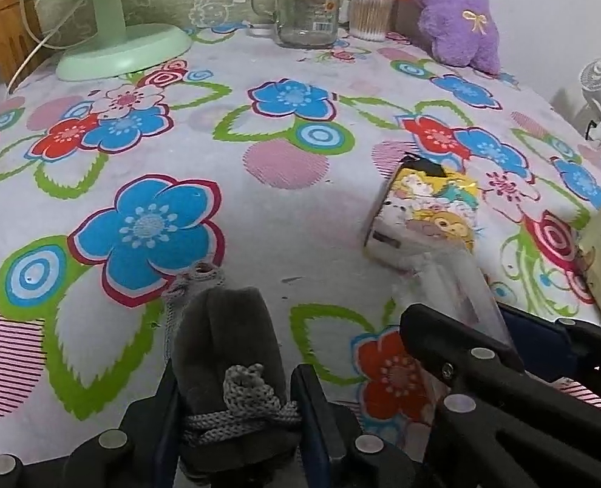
I'm wondering how far the flowered tablecloth at (x=125, y=142) is from the dark grey drawstring pouch at (x=228, y=354).
Options: 38 centimeters | 21 centimeters | 70 centimeters | 128 centimeters

21 centimeters

I'm wondering how far the surface at (x=264, y=475) is from the surface at (x=20, y=382).
Options: 23 centimeters | 11 centimeters

11 centimeters

I'm wondering how far the surface at (x=89, y=387) is from the surface at (x=380, y=363).
Options: 6 centimeters | 12 centimeters

12 centimeters

I'm wondering how far the surface at (x=156, y=315) is from the surface at (x=146, y=360).
Options: 4 centimeters | 2 centimeters

2 centimeters

What's the range from the camera to the surface at (x=89, y=387)?
Options: 7 centimeters | 2 centimeters | 4 centimeters | 12 centimeters

12 centimeters

For this image, determine the depth of the dark grey drawstring pouch at (x=228, y=354).
Options: 9 centimeters | 7 centimeters

9 centimeters

Find the depth of the flowered tablecloth at (x=125, y=142).
Options: 14 centimeters | 24 centimeters | 42 centimeters

24 centimeters

